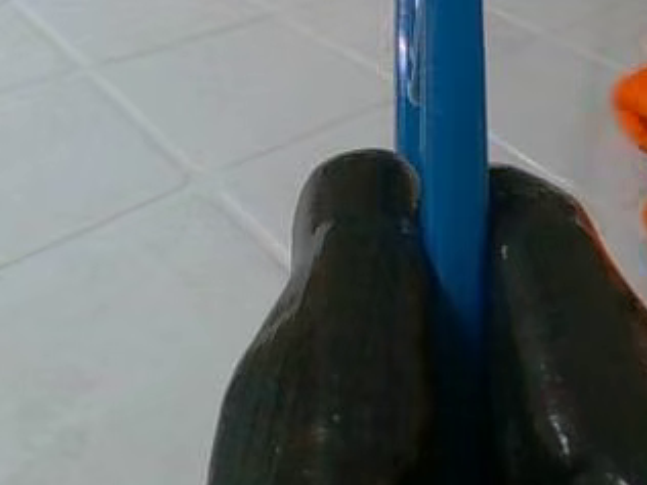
Checking the spot at x=504, y=31 against the spot at x=310, y=113, the farther from the camera turns out to be the spot at x=504, y=31.
In this image, the depth of the spot at x=173, y=226 is roughly 272 mm.
Seen from the camera, the spot at x=54, y=475 lies at a depth of 195 mm.
From the lens, the spot at x=35, y=82 is about 352 mm away.
Depth comparison of the spot at x=433, y=15 and the spot at x=15, y=465: the farther is the spot at x=15, y=465.
